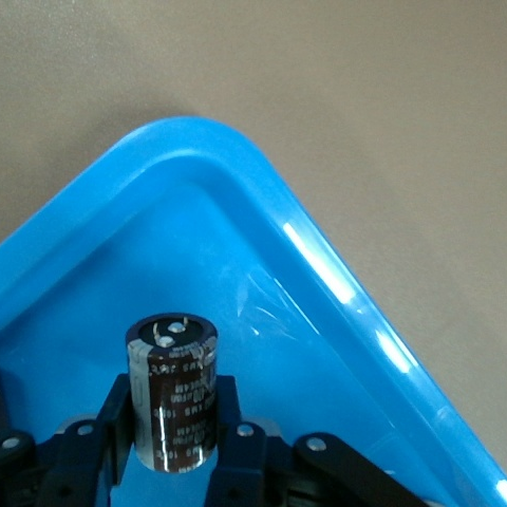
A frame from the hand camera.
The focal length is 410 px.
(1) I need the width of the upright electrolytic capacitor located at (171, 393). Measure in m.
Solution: 0.028m
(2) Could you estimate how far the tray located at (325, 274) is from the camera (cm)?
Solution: 15.3cm
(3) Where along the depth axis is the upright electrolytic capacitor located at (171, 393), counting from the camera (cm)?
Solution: 12.6cm
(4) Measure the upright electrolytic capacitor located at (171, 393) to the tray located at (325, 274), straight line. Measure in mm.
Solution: 71mm
